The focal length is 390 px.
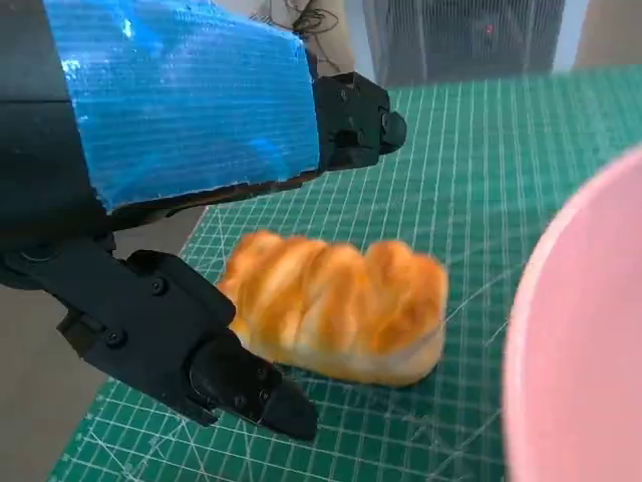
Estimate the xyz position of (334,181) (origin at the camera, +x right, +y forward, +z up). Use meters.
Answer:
(0.010, 0.279, 0.044)

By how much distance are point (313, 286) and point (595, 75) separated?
269mm

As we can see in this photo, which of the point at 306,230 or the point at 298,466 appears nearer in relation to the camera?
the point at 298,466

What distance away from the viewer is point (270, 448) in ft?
0.557

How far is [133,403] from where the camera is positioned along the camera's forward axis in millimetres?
201

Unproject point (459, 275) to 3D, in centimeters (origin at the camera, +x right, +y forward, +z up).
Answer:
(7.2, 20.3, -1.7)

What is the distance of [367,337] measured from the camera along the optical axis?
155 millimetres

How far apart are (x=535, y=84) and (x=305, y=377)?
27.0 centimetres

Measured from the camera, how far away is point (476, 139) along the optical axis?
270 mm

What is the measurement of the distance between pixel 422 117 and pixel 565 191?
12.1cm

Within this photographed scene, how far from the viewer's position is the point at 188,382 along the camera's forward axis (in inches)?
3.31

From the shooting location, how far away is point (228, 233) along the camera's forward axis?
10.61 inches

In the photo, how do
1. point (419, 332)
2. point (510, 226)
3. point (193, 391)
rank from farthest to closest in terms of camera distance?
1. point (510, 226)
2. point (419, 332)
3. point (193, 391)

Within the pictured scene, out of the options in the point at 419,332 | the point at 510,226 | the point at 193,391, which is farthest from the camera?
the point at 510,226

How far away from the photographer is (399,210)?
244 millimetres

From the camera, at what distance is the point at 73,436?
0.199 m

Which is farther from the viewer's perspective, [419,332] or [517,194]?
[517,194]

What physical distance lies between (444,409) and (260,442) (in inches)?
3.20

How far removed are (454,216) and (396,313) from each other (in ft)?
0.323

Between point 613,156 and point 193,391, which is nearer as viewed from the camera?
point 193,391

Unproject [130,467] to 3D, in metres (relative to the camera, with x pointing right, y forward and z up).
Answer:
(-0.087, 0.180, -0.103)

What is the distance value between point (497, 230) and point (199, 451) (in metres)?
0.187

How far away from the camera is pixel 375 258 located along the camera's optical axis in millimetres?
176
